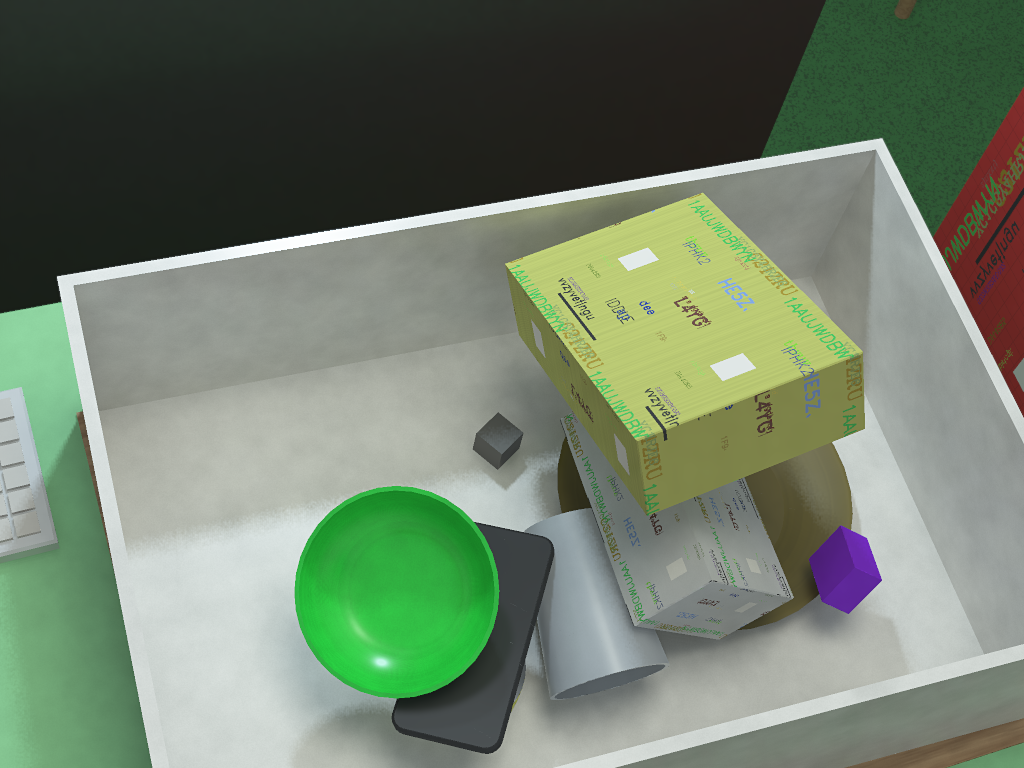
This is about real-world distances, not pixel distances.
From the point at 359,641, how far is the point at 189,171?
52.7 centimetres

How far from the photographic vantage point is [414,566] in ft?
3.448

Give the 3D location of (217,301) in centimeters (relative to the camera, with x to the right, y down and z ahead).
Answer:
(-20.2, -5.7, 110.2)

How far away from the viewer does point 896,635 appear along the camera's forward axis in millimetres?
1171

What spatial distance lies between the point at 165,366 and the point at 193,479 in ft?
0.277

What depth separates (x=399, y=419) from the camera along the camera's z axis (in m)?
1.209

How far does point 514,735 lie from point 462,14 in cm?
59.5

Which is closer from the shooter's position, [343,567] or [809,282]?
[343,567]

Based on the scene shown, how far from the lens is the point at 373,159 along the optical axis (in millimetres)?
1461

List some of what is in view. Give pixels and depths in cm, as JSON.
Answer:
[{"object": "cube", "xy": [497, 440], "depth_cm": 118.2}, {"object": "block", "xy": [844, 569], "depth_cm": 111.6}]

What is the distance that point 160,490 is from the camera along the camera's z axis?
1.155 m

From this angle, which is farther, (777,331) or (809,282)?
(809,282)

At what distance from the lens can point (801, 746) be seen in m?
1.018

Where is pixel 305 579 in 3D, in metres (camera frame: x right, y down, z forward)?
(-0.134, 0.127, 1.039)

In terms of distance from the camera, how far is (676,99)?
152.7 centimetres

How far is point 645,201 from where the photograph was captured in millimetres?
1152

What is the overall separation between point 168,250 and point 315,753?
0.584 meters

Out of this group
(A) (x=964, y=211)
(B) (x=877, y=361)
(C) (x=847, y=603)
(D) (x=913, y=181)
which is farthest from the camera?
(D) (x=913, y=181)
